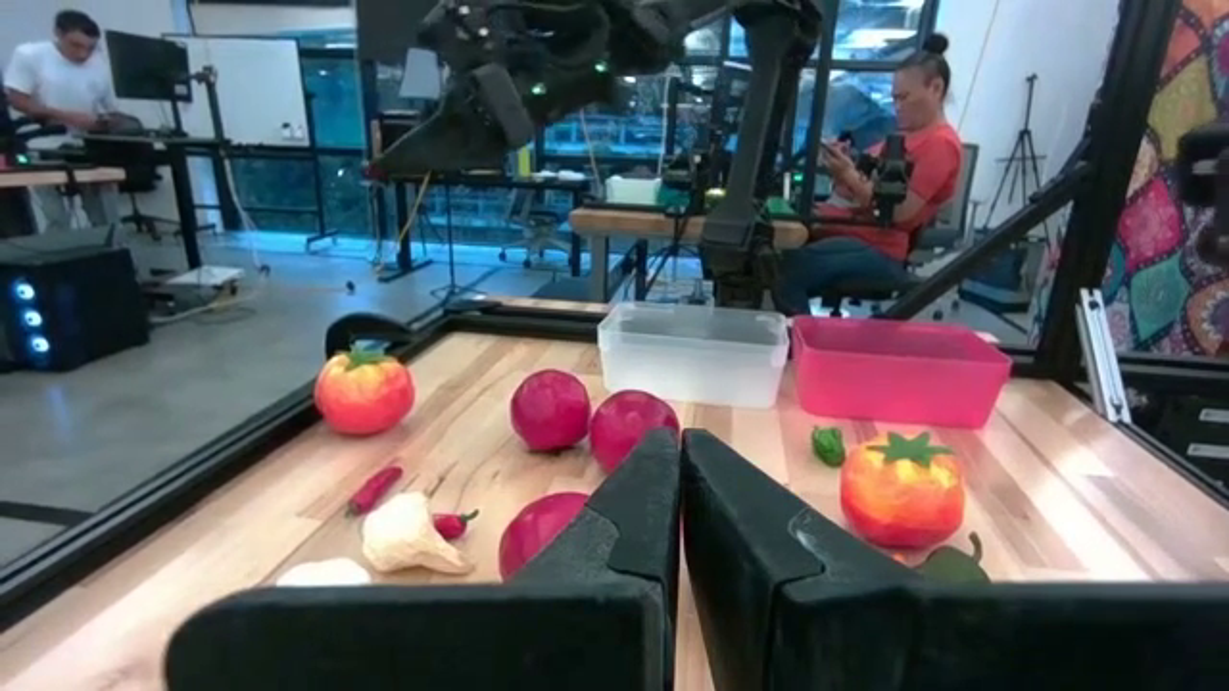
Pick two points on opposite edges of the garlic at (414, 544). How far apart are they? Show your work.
True span ≈ 3.6 cm
Edges: (379, 570), (434, 531)
Span in pixels = √((434 − 379)² + (570 − 531)²) = 67 px
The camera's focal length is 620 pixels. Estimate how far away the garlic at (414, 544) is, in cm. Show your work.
Distance = focal length × true span / span in pixels = 620 × 3.6 / 67 = 33.3 cm
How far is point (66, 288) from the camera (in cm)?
279.4
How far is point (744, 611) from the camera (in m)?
0.068
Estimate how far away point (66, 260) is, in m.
2.787
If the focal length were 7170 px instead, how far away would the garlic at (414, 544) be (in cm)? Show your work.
Distance = focal length × true span / span in pixels = 7170 × 3.6 / 67 = 385.3 cm
